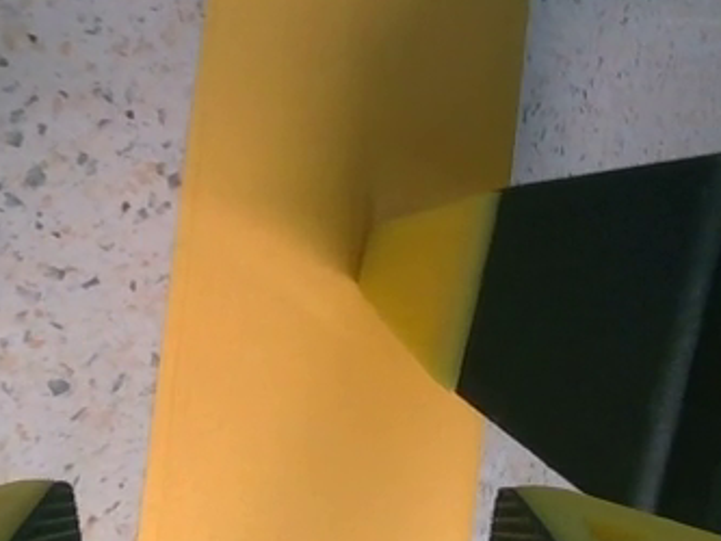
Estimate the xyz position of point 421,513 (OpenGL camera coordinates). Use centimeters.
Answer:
(1.7, -6.8, -24.6)

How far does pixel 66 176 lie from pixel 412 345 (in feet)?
0.227

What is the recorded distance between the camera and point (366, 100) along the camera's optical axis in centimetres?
19.3

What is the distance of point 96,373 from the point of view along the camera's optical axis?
0.465 ft

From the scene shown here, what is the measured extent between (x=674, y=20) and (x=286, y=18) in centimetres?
25.9

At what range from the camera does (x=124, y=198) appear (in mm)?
140

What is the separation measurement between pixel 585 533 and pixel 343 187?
0.121 metres

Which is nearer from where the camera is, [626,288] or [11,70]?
[11,70]

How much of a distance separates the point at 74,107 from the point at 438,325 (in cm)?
7.2

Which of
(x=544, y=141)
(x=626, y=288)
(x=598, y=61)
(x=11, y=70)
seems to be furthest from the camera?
(x=598, y=61)

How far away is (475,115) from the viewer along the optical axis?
0.235m

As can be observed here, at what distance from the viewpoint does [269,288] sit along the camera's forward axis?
0.176 meters

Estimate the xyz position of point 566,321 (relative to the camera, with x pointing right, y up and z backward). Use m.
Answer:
(0.033, -0.008, -0.141)

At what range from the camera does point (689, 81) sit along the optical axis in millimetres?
402

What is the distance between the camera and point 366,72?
191 mm

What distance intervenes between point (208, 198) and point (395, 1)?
0.072 metres

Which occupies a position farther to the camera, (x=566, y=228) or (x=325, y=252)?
(x=325, y=252)

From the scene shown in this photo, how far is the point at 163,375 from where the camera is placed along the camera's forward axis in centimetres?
15.5

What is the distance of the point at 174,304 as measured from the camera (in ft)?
0.505

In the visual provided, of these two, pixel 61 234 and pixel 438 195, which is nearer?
pixel 61 234

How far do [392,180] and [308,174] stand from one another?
0.109ft

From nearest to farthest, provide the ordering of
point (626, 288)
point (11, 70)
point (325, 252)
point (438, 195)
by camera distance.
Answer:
point (11, 70) → point (626, 288) → point (325, 252) → point (438, 195)

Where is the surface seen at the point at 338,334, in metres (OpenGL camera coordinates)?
(-0.005, -0.015, -0.198)
